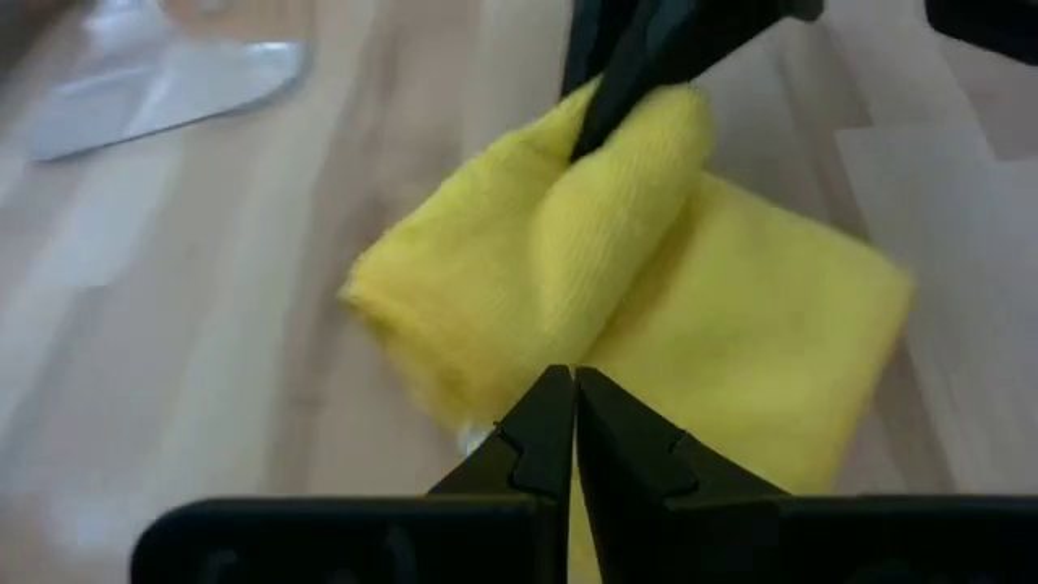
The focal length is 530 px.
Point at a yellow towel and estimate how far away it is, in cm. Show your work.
Pixel: (610, 261)
Edge pixels: (465, 165), (828, 485)
Span in pixels = √((828 - 465)² + (485 - 165)²) = 484 px
True span ≈ 12.1 cm
Depth = focal length × true span / span in pixels = 530 × 12.1 / 484 = 13.2 cm
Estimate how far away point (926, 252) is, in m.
0.151
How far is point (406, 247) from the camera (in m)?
0.134
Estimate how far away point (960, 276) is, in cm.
14.6
